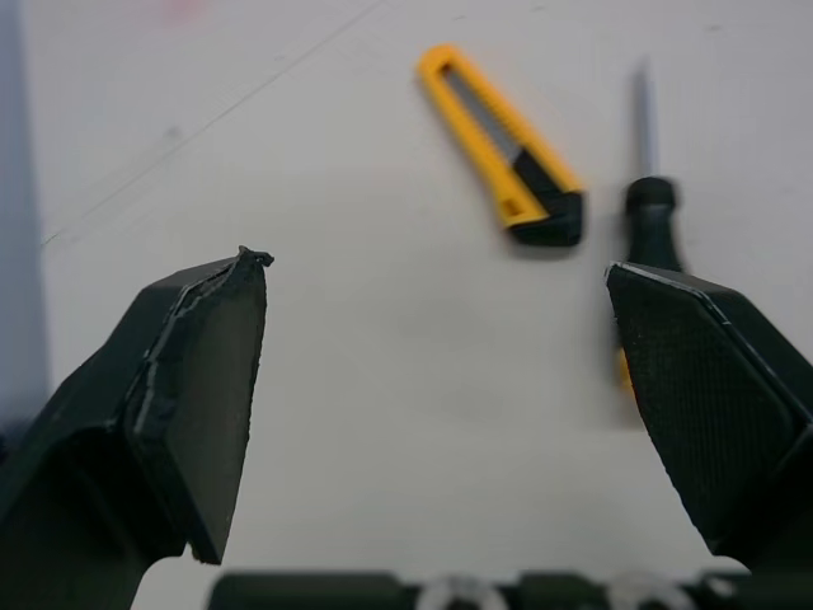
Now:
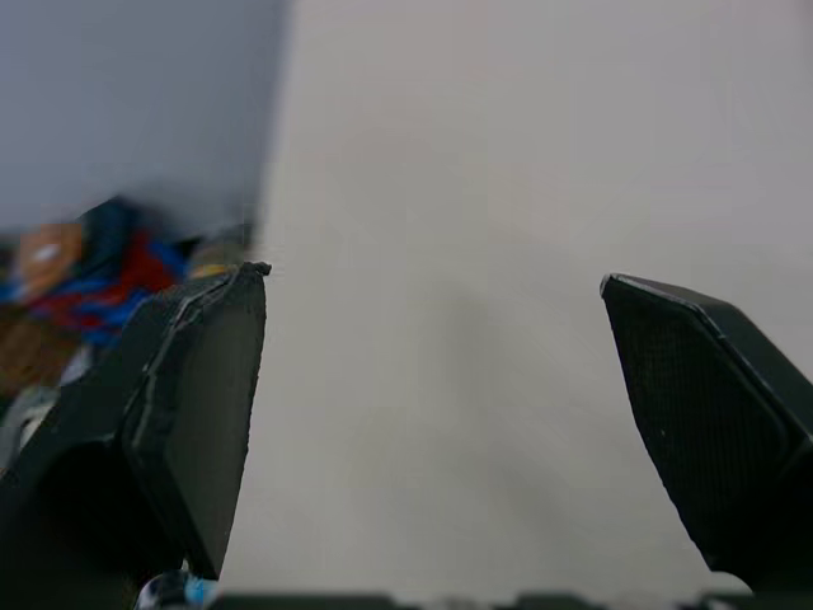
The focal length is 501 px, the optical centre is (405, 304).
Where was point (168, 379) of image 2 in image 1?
on the gripper
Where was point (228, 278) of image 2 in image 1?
on the gripper
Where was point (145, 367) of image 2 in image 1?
on the gripper
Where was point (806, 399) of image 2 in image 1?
on the gripper
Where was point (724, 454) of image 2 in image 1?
on the gripper
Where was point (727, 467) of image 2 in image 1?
on the gripper
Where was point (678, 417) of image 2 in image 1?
on the gripper
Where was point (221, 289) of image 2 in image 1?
on the gripper
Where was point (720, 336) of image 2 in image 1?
on the gripper
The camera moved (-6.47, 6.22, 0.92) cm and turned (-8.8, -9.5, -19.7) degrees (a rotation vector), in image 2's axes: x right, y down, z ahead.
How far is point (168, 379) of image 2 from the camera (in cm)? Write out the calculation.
Match in image 1: it moves with the camera, so can't triangulate
Depth ≈ 5.9 cm
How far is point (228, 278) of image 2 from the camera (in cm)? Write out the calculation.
Match in image 1: it moves with the camera, so can't triangulate
Depth ≈ 8.1 cm
